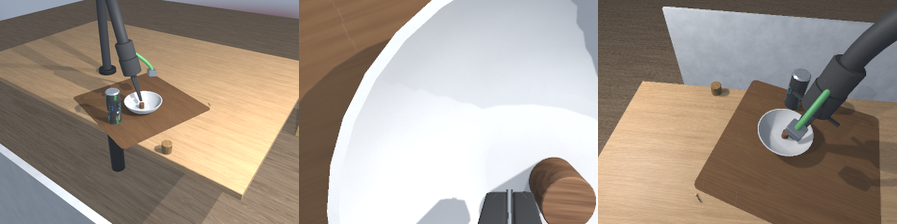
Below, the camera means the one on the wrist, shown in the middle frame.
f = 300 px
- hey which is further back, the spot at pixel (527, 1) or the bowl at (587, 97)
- The more distant is the bowl at (587, 97).
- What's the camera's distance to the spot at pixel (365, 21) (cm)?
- 12.3 centimeters, roughly.
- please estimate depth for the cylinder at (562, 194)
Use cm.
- About 10.2 centimeters from the camera.
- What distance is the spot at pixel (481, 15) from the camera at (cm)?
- Around 9.2 centimeters.
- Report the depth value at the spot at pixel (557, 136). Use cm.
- Roughly 12.2 centimeters.
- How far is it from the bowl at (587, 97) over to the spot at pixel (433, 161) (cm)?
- About 6.8 centimeters.
